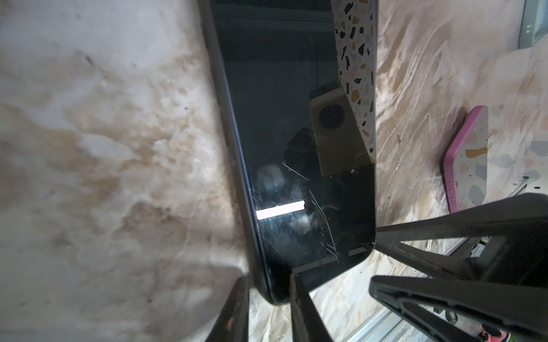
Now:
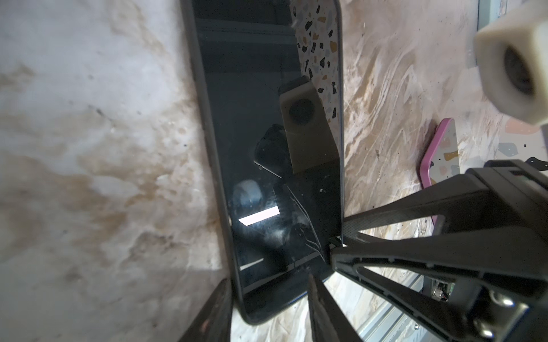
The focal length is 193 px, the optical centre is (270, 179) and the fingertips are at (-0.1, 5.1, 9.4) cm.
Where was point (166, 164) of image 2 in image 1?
[164, 127]
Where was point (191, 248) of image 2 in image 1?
[190, 223]
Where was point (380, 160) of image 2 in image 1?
[401, 146]
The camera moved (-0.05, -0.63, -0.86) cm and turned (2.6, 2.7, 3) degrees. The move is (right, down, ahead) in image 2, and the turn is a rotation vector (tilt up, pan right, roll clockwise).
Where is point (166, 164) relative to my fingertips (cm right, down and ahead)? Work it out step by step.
Same point in image 1: (164, 127)
Lens distortion: small, but non-square pixels can throw off triangulation
Depth by eye: about 7.5 cm
Right of the camera = (x - centre x) * depth / focal length = (166 - 270) * 7.5 / 193 = -4.0 cm
Down from the camera = (y - centre y) * depth / focal length = (164 - 179) * 7.5 / 193 = -0.6 cm
Offset = (right, down, depth) - fingertips = (-4.0, -0.6, 7.5) - (-0.1, 5.1, 9.4) = (-3.9, -5.7, -1.9) cm
Between the fingers? no
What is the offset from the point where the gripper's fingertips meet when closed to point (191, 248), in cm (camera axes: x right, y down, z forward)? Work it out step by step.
Same point in image 1: (190, 223)
Lens distortion: small
Without the rotation = (190, 223) rotated by (-2.6, -2.7, -3) degrees = (181, 238)
Shift in x = 181 - 191 = -10 px
Pixels from centre = 181 - 270 = -89 px
Depth = (focal length * move right - pixels from centre * move ahead) / shift = (193 * (-0.05) - (-89) * (-0.86)) / (-10) = (-9.65 - 76.54) / (-10) = -86.19 / (-10) = 8.6 cm
Right of the camera: about -3.5 cm
Down from the camera: about 2.9 cm
Offset = (right, down, depth) - fingertips = (-3.5, 2.9, 8.6) - (-0.1, 5.1, 9.4) = (-3.4, -2.2, -0.8) cm
Between the fingers? no
